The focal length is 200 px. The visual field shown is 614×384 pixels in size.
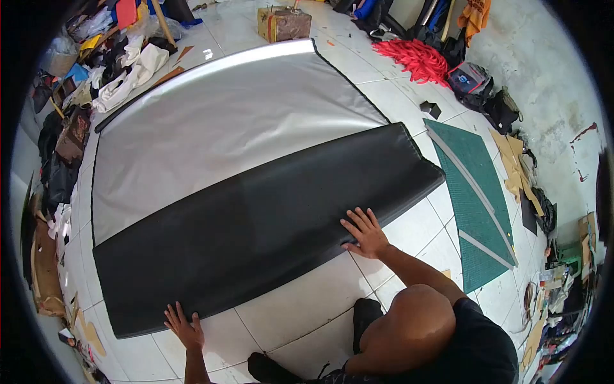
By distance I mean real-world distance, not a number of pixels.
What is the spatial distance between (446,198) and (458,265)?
0.987ft

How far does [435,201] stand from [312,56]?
102.1 cm

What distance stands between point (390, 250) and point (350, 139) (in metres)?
0.434

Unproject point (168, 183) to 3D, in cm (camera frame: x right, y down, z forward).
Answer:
(-52.4, -5.2, 58.2)

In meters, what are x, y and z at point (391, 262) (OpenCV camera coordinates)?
(0.216, 0.177, 0.481)

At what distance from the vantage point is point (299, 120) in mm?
743

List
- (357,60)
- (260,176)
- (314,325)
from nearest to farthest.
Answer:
(314,325) < (260,176) < (357,60)

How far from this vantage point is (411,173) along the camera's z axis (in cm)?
66.7

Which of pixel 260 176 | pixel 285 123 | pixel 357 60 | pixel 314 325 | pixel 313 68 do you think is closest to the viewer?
pixel 314 325

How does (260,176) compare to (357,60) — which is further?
(357,60)

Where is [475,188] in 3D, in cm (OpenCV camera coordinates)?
(87.9, -4.7, 77.6)

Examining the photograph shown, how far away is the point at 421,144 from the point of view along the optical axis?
30.77 inches

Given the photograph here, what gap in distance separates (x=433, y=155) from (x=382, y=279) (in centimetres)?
60.3

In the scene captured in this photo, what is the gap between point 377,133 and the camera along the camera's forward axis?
763 millimetres

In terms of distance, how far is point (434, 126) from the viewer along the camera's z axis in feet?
2.871

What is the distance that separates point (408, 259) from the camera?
450mm

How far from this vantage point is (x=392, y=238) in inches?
24.86

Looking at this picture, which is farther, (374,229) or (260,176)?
(260,176)

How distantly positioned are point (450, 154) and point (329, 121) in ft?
2.164

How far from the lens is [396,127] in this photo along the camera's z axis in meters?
0.810

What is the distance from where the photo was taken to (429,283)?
346 mm

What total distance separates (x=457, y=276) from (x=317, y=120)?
87.1cm
